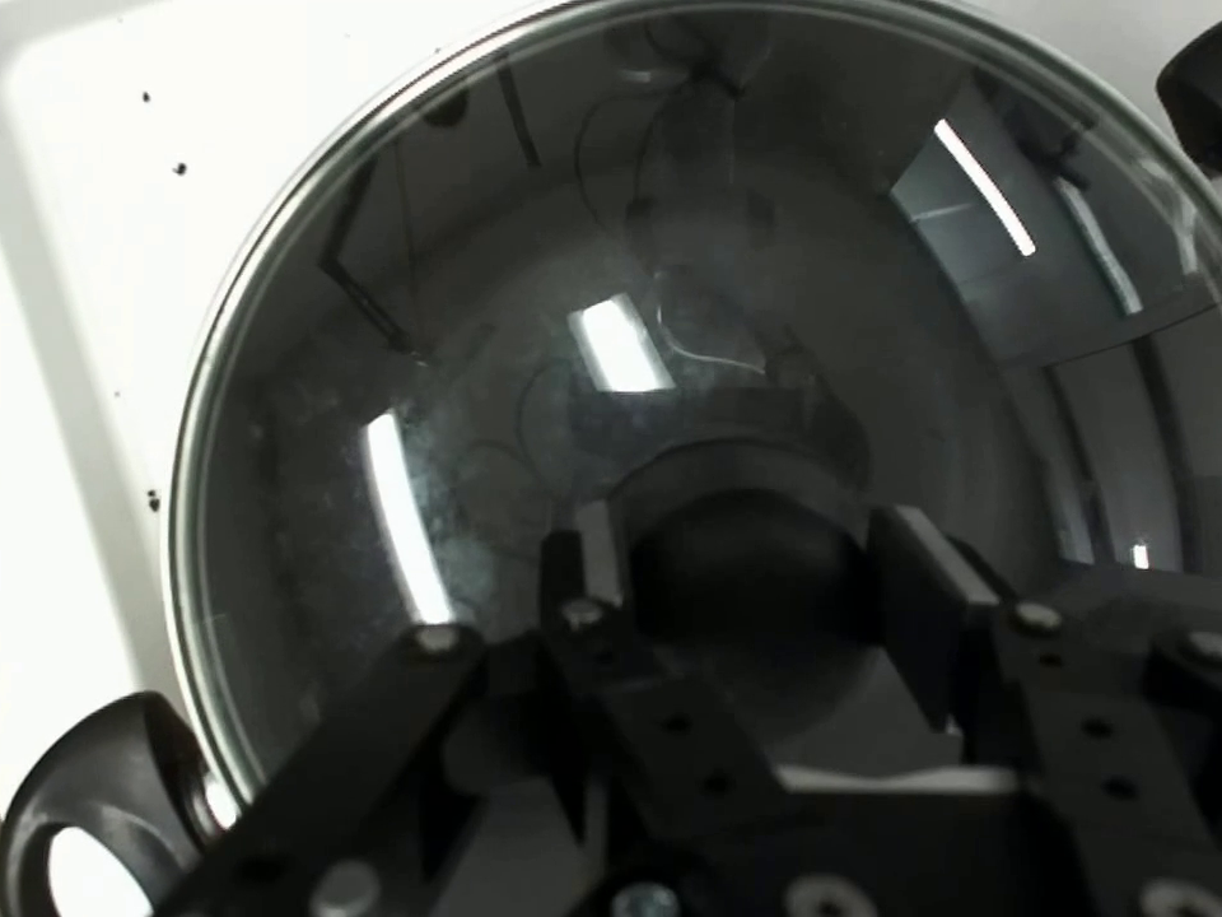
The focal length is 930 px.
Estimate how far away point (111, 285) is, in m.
0.319
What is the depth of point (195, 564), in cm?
21.3
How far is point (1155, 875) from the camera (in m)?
0.075
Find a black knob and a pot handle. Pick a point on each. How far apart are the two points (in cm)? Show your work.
Black knob: at (751, 572), depth ≈ 15.9 cm
Pot handle: at (101, 769), depth ≈ 22.9 cm
Difference in the image plane ≈ 15.7 cm
Depth difference = 22.9 - 15.9 = 7.0 cm
Distance = sqrt(difference in the image plane^2 + depth difference^2) = sqrt(15.7^2 + 7.0^2) = 17.2 cm
